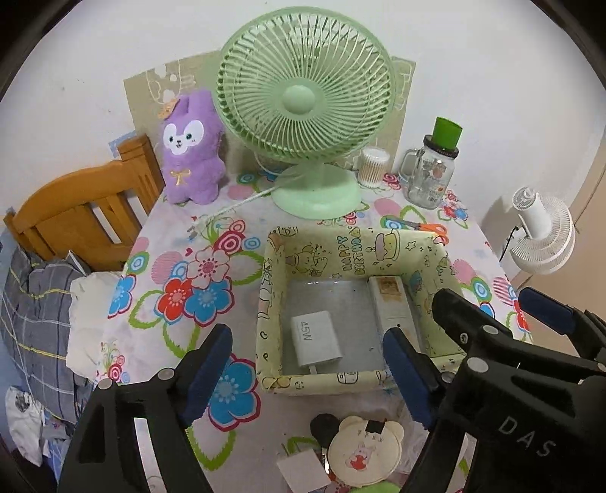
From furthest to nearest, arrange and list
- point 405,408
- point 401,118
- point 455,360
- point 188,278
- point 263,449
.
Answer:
point 401,118, point 188,278, point 405,408, point 263,449, point 455,360

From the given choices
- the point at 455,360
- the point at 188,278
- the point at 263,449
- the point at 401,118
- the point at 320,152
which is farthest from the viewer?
the point at 401,118

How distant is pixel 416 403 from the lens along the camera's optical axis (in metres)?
0.069

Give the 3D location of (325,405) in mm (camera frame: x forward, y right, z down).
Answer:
(221, 22, 153)

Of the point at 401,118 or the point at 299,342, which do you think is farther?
the point at 401,118

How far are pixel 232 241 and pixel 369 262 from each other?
21.5 centimetres

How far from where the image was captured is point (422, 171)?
0.377 metres

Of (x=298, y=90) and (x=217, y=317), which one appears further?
(x=217, y=317)

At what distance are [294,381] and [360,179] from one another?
0.431 metres

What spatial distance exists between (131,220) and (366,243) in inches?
24.76

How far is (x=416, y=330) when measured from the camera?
25.9 centimetres

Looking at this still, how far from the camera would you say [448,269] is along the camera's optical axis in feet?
0.715

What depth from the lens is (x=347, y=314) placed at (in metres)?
0.282

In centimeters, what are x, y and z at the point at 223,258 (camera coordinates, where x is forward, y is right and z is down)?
(34.0, -12.6, -1.1)

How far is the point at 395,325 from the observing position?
249mm

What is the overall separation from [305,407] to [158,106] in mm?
583

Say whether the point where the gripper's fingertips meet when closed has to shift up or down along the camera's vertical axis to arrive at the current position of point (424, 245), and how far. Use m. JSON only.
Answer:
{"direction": "up", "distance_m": 0.059}

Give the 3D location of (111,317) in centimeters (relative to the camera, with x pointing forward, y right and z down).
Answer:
(26.4, -30.4, 8.2)

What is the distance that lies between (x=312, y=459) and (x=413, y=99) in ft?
2.036

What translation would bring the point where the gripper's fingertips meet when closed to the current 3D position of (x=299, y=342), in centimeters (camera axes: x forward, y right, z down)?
(10.2, -0.7, 4.5)

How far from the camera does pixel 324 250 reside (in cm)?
25.9

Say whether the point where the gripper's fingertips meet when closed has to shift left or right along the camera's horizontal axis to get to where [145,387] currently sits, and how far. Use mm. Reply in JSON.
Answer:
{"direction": "left", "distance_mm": 60}

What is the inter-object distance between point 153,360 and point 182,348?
48mm

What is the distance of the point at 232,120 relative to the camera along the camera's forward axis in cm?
24.5

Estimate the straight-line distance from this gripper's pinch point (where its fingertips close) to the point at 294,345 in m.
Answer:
0.115

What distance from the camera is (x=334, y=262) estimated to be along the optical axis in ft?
0.896

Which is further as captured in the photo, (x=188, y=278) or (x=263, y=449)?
(x=188, y=278)
